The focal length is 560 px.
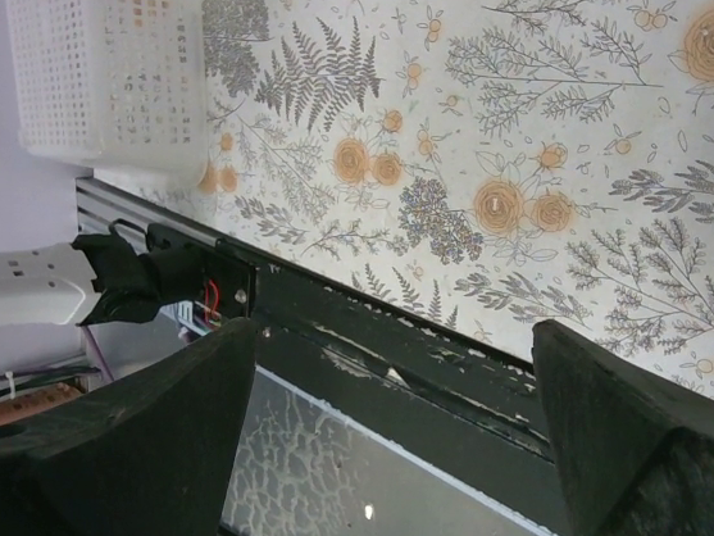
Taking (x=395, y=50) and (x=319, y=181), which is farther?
(x=319, y=181)

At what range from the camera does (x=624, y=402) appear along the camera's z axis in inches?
3.38

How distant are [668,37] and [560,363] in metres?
0.289

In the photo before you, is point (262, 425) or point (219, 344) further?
point (262, 425)

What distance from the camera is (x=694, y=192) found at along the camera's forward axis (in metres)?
0.321

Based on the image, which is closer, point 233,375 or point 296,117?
point 233,375

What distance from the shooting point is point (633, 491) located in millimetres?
83

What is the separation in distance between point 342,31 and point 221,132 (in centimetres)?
19.3

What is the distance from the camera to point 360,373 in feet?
1.718

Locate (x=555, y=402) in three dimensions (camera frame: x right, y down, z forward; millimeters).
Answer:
(46, 31, 125)

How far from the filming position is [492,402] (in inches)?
17.31

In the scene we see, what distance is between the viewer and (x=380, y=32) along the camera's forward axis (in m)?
0.448

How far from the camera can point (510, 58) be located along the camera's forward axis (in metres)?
0.380

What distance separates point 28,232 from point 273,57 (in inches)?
19.65

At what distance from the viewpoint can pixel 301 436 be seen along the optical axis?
59.9cm

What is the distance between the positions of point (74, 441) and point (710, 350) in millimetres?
365

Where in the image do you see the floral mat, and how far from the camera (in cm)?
(463, 291), 44.0 cm

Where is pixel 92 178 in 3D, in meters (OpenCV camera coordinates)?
(-0.374, -0.127, 0.810)
